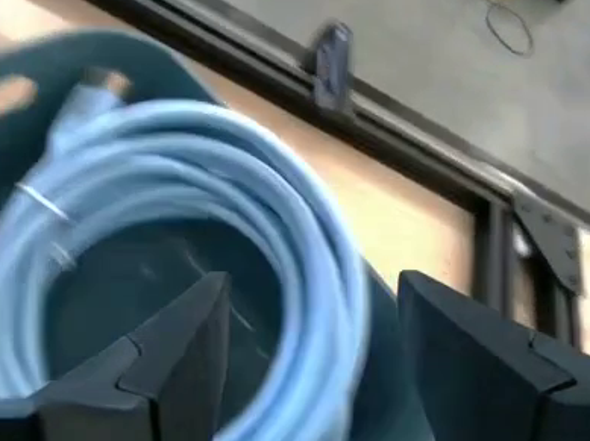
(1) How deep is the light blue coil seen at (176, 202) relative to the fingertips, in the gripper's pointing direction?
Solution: Around 88 mm to go.
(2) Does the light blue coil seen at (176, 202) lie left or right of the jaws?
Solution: The answer is left.
